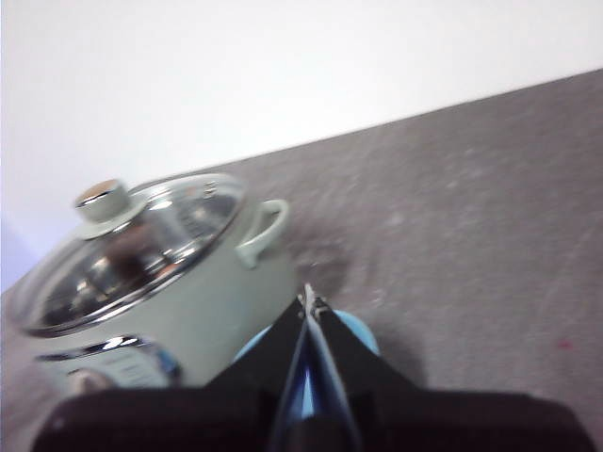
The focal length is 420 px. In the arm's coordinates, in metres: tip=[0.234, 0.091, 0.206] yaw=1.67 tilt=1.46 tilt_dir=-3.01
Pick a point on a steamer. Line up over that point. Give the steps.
Steamer: at (180, 293)
Going straight down, the gripper lands: below the picture
Offset right in the picture ~ -0.126 m
Offset up in the picture ~ 0.153 m
Picture right, in the arm's axes = (cos(yaw), sin(yaw)) = (cos(1.67), sin(1.67)) = (-0.099, 0.995)
Picture up, in the arm's axes = (-sin(yaw), cos(yaw)) = (-0.995, -0.099)
Move = offset right * picture right + offset up * picture up = -0.126 * (-0.099, 0.995) + 0.153 * (-0.995, -0.099) = (-0.140, -0.141) m
Target = tip + move = (0.234, 0.091) + (-0.140, -0.141) = (0.094, -0.050) m
Length of the move = sqrt((-0.140)**2 + (-0.141)**2) = 0.199 m
Lined up before the move (within 0.02 m)? 0.199 >= 0.02, so no
